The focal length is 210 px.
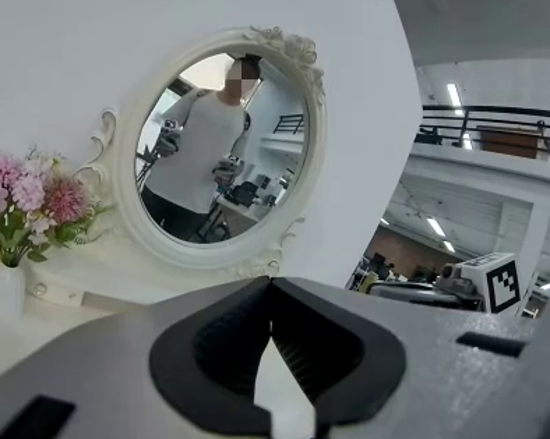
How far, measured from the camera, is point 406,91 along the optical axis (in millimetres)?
826

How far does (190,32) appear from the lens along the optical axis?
0.324 metres

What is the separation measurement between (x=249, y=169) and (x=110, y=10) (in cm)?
52.2

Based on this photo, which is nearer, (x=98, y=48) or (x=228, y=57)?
(x=98, y=48)

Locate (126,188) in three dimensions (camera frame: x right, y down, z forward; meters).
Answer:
(-0.323, -0.056, 0.395)

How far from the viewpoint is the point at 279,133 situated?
22.33 inches

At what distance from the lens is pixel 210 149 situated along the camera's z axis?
1.631ft

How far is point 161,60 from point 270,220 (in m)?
0.506

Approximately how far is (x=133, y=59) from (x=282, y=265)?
69.9 cm

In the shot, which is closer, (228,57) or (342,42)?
(228,57)

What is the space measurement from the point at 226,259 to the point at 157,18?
2.053 ft

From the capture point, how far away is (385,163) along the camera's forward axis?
87.3 cm

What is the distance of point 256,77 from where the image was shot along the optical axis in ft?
1.528

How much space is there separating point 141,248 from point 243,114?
42.7 cm

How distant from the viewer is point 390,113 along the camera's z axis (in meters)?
0.779

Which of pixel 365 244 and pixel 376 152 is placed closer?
pixel 376 152

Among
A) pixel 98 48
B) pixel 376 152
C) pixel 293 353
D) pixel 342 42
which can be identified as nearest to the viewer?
pixel 293 353

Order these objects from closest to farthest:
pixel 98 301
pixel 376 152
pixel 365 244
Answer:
pixel 98 301 < pixel 376 152 < pixel 365 244

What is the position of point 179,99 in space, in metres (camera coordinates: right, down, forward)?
(-0.223, -0.272, 0.406)

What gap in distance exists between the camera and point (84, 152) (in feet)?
1.071

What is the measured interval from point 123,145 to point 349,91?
2.239 ft

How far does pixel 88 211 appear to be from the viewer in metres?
0.252

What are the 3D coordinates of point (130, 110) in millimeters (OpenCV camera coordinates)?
(-298, -212, 337)
